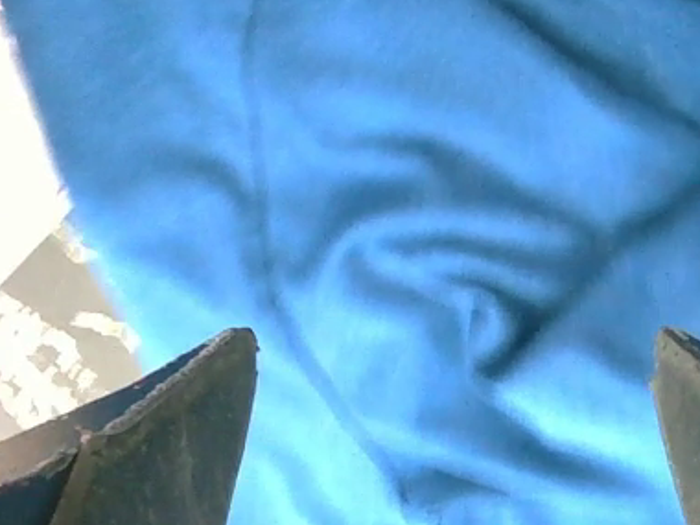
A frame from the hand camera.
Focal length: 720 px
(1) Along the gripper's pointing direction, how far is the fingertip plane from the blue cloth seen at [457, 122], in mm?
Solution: 73 mm.
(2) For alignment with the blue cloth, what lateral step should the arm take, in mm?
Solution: 2 mm to the right.
